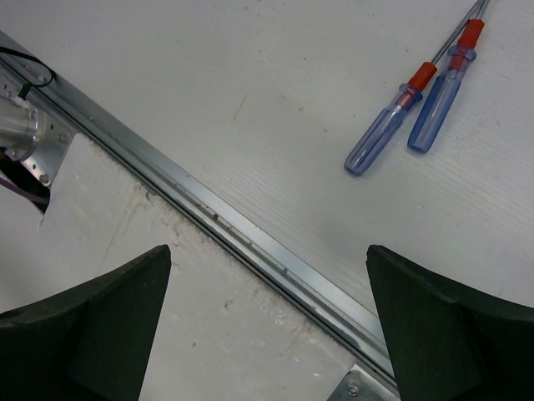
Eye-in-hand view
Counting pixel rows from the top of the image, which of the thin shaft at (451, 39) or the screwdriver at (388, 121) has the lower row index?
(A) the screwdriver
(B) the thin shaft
B
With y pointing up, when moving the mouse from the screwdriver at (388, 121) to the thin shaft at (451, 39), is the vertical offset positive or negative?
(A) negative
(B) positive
B
